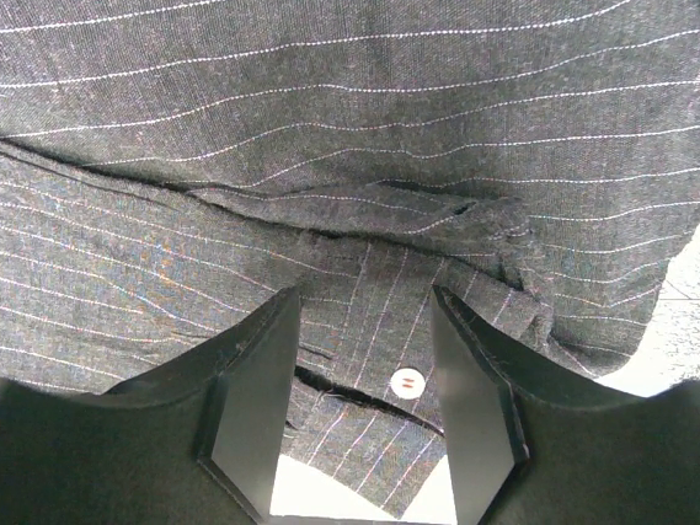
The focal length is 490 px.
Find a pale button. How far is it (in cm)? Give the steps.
Position in the image: (405, 382)
Endpoints: (389, 384), (425, 384)
Size in pixels = 425 - 389 = 36 px
Real size ~ 1.2 cm
Distance from the camera = focal length * real size / size in pixels = 490 * 1.2 / 36 = 16.3 cm
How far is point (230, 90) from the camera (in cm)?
11.8
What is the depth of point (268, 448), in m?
0.105
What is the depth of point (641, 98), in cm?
10.8
